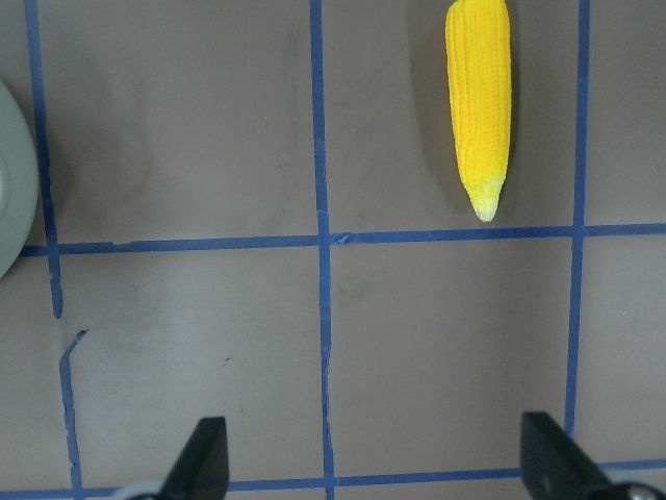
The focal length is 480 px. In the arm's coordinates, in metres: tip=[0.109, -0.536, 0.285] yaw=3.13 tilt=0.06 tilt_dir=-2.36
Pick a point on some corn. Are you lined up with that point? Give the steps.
Corn: pixel (477, 23)
Spot straight below the gripper: (337, 295)
Offset right in the image ≈ 0.111 m
Offset up in the image ≈ 0.220 m
Image right, in the arm's axes = (cos(yaw), sin(yaw)) = (cos(3.13), sin(3.13)) = (-1.000, 0.012)
Image up, in the arm's axes = (-sin(yaw), cos(yaw)) = (-0.012, -1.000)
Move = offset right × image right + offset up × image up = 0.111 × (-1.000, 0.012) + 0.220 × (-0.012, -1.000) = (-0.114, -0.219) m
Goal = tip + move = (0.109, -0.536) + (-0.114, -0.219) = (-0.005, -0.755) m
Length of the move = √((-0.114)² + (-0.219)²) = 0.247 m
Lined up (within 0.02 m)? 0.247 ≥ 0.02, so no
